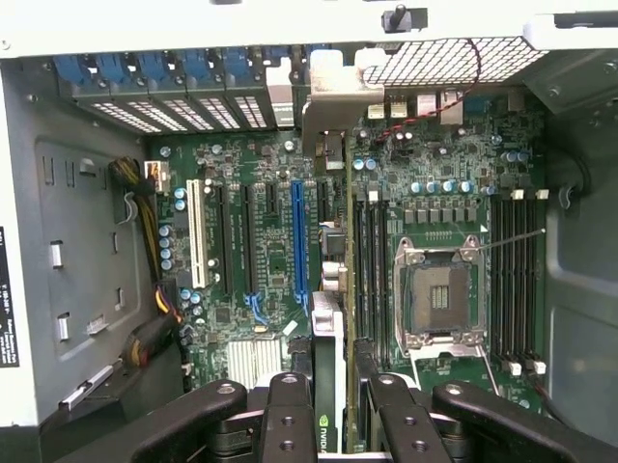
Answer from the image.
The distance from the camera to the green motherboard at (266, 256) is 12.4 in.
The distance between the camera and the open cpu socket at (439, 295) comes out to 12.5 in.
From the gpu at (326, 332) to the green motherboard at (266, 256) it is 7.2 in.
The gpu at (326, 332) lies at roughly 5.4 in from the camera.
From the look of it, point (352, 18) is 6.2 in from the camera.
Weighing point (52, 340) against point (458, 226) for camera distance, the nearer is point (52, 340).
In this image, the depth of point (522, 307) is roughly 12.6 in.
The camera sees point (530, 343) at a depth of 12.6 in.
